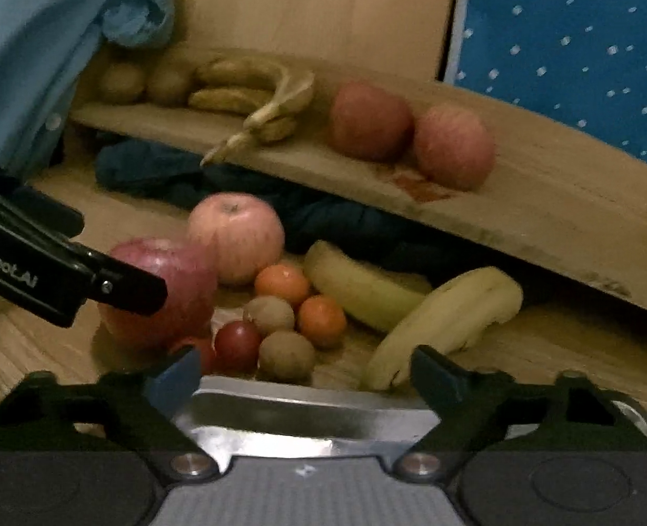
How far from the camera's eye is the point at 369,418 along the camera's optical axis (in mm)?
172

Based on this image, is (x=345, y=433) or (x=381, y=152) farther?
(x=381, y=152)

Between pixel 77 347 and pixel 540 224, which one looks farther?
pixel 540 224

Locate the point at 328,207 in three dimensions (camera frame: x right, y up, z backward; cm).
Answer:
(0.4, 3.9, -27.7)

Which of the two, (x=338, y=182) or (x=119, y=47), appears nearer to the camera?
(x=338, y=182)

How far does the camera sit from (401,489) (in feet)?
0.165

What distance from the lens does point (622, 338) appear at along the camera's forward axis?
258 mm

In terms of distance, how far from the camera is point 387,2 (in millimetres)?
289

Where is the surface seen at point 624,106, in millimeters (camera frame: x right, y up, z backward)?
(270, 136, -249)

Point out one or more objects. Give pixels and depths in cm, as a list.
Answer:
- steel tray (302, 423): 16.8 cm

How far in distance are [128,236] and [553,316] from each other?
34.7cm

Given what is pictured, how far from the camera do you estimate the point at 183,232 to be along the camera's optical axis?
11.86 inches

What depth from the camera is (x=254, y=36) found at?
36.3 cm

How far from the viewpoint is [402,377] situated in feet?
0.605

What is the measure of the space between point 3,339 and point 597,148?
0.463 m

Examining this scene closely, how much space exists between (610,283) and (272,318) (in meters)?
0.223

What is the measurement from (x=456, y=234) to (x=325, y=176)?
98 millimetres

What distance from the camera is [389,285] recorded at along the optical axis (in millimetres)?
231
